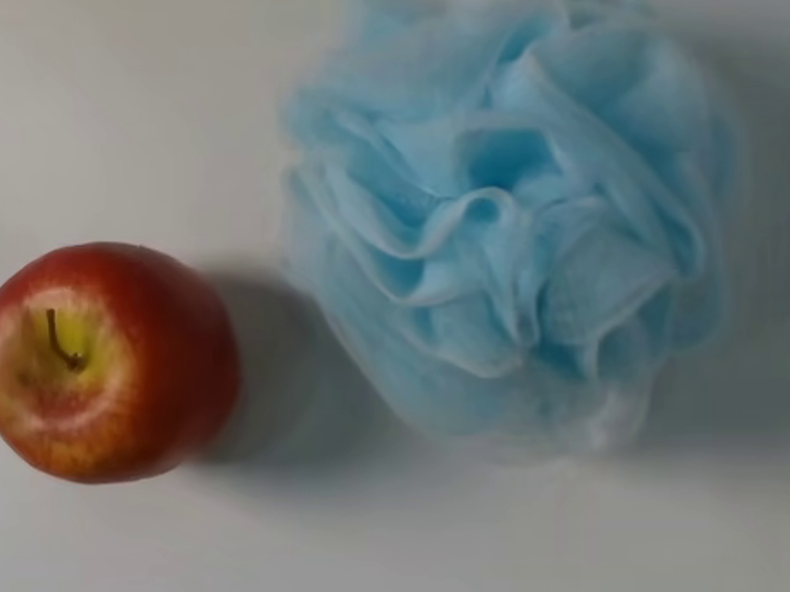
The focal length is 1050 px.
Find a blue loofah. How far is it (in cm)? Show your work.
Location: (511, 182)
Edge pixels: (316, 77), (708, 335)
Size in pixels = √((708 − 316)² + (335 − 77)²) = 469 px
Actual size ≈ 13.6 cm
Depth = focal length × actual size / size in pixels = 1050 × 13.6 / 469 = 30.4 cm
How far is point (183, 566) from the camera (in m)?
0.39
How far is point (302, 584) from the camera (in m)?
0.39
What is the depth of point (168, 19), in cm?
39.3
